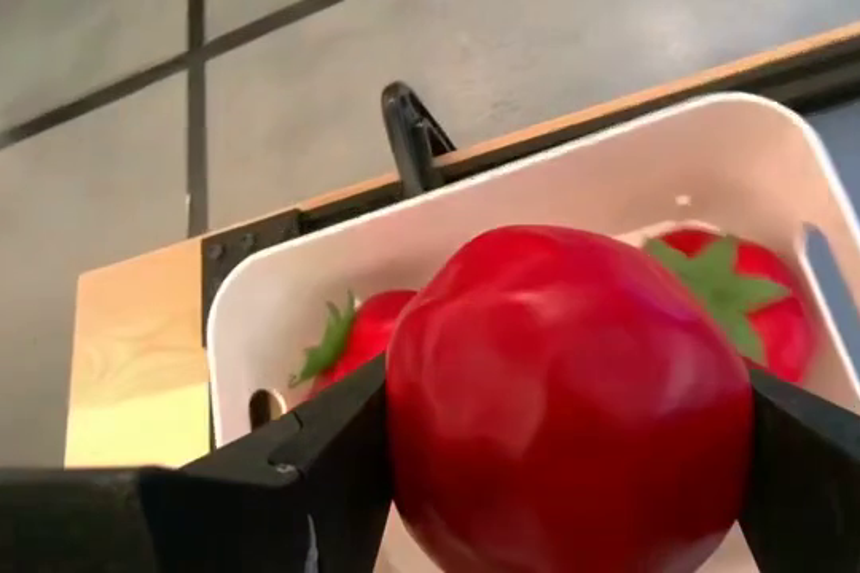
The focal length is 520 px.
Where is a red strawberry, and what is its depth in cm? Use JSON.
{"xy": [742, 280], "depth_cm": 15.8}
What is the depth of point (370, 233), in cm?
18.6
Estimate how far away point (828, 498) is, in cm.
6.8
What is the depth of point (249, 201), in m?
1.439
